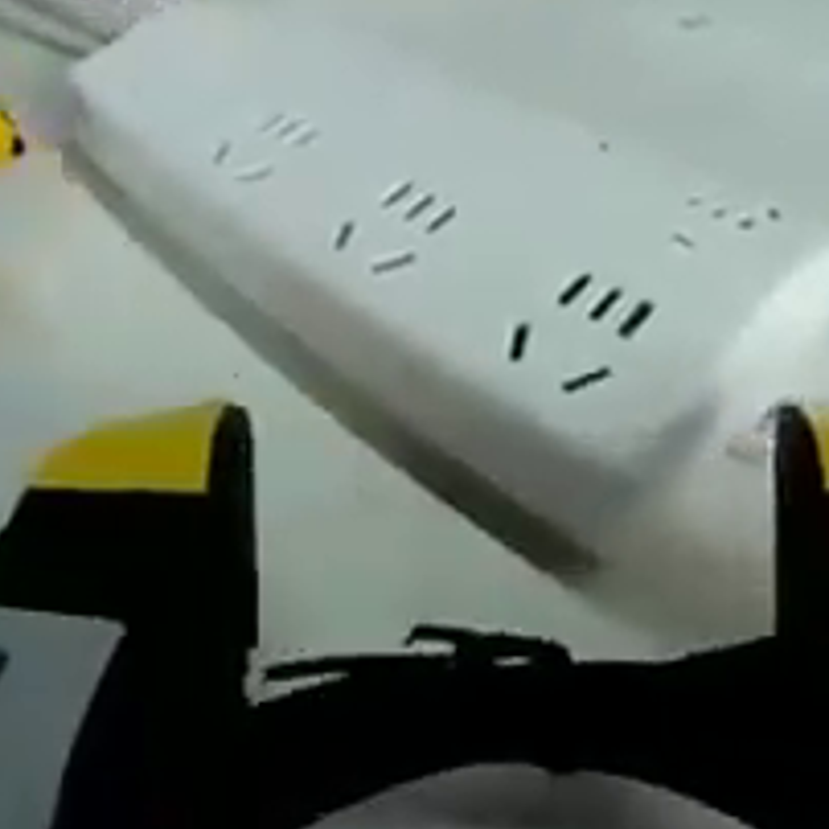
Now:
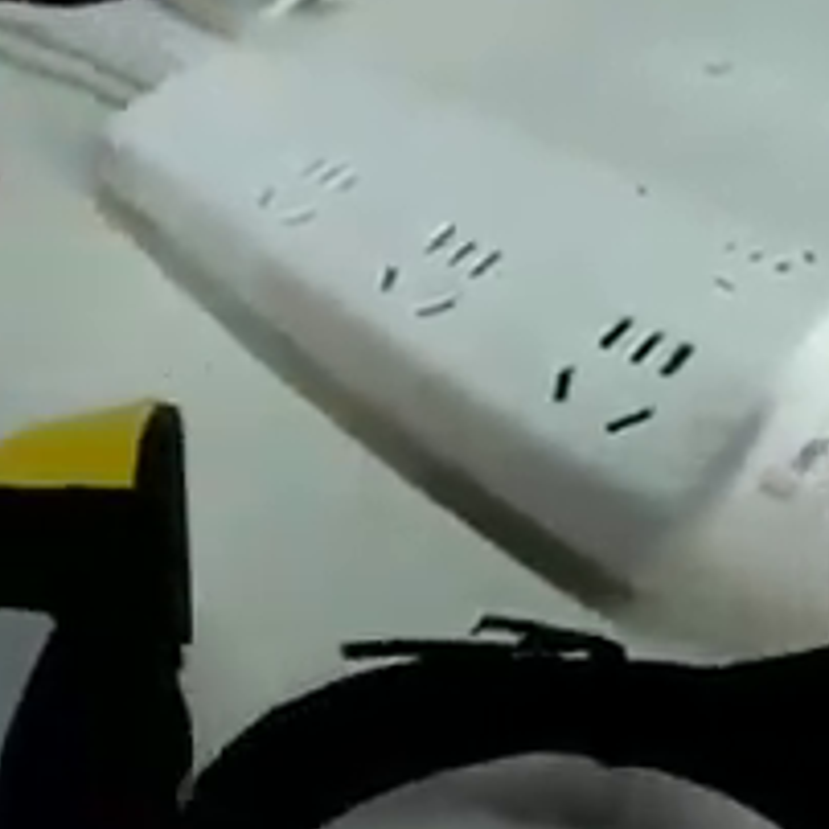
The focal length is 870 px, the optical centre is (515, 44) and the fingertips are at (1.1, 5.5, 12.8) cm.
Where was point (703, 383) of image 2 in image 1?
[663, 342]
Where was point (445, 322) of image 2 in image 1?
[401, 278]
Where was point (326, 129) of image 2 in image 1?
[289, 83]
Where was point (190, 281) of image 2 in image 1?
[147, 236]
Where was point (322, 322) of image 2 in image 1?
[277, 278]
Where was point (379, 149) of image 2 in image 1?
[341, 104]
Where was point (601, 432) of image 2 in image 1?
[557, 392]
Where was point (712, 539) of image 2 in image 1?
[672, 503]
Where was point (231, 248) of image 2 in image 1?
[187, 203]
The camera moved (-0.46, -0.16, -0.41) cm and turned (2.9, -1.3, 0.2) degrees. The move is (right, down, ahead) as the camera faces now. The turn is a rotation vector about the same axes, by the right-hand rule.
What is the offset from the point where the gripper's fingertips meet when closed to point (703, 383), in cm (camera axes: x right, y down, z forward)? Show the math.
Same point in image 1: (663, 342)
Lens distortion: too large to triangulate
Depth by eye ≈ 14.3 cm
Right of the camera ≈ 3.3 cm
Down from the camera ≈ 6.0 cm
Offset = (right, down, depth) − fingertips = (3.3, 6.0, 14.3) − (1.1, 5.5, 12.8) = (2.2, 0.5, 1.5) cm
If I closed now, would that point be between the fingertips? no
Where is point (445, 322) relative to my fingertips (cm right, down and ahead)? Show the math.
Same point in image 1: (401, 278)
Lens distortion: small
Without the rotation = (401, 278) rotated by (-2.9, 1.3, -0.2) degrees = (420, 326)
Shift in x = 420 − 445 = -25 px
Pixels from centre = 420 − 515 = -95 px
Depth = (focal length × move right − pixels from centre × move ahead) / shift = (870 × (-0.46) − (-95) × (-0.41)) / (-25) = (-400.2 − 38.95) / (-25) = -439.15 / (-25) = 17.6 cm
Right of the camera ≈ -1.5 cm
Down from the camera ≈ 5.8 cm
Offset = (right, down, depth) − fingertips = (-1.5, 5.8, 17.6) − (1.1, 5.5, 12.8) = (-2.6, 0.3, 4.8) cm
If I closed now, would that point be between the fingertips? no
